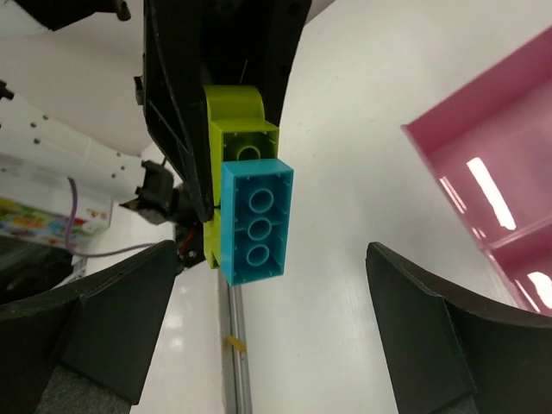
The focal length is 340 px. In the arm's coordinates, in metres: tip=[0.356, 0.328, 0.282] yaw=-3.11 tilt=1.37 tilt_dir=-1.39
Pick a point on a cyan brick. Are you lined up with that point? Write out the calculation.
Cyan brick: pixel (255, 220)
Where the gripper would land if it went straight down: (433, 316)
Gap right in the image ≈ -0.013 m
Gap up in the image ≈ 0.018 m
Image right, in the arm's axes = (cos(yaw), sin(yaw)) = (cos(-3.11), sin(-3.11)) = (-1.000, -0.032)
Image up, in the arm's axes = (-sin(yaw), cos(yaw)) = (0.032, -1.000)
Move = gap right * image right + gap up * image up = -0.013 * (-1.000, -0.032) + 0.018 * (0.032, -1.000) = (0.014, -0.018) m
New position = tip + move = (0.356, 0.328) + (0.014, -0.018) = (0.370, 0.310) m
Length of the move = sqrt(0.014^2 + (-0.018)^2) = 0.023 m
Lined up (within 0.02 m)? 0.023 >= 0.02, so no
